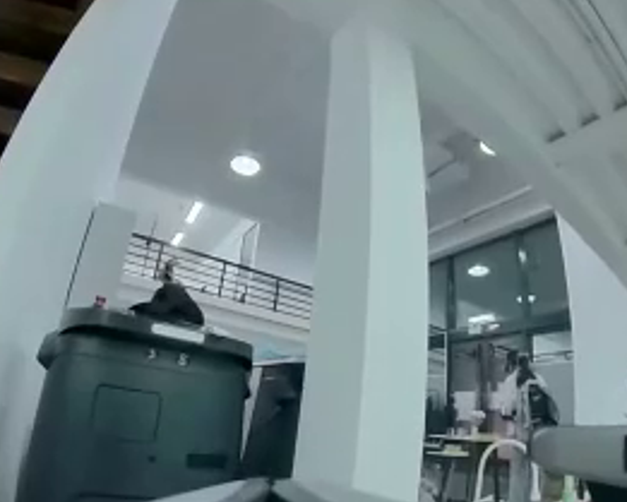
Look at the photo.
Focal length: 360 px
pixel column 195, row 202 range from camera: 6.776 m
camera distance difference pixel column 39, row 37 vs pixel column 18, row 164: 0.601 m
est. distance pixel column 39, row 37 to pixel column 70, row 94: 0.938 m
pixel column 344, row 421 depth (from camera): 0.716 m
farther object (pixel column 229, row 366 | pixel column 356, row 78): Pixel column 356, row 78
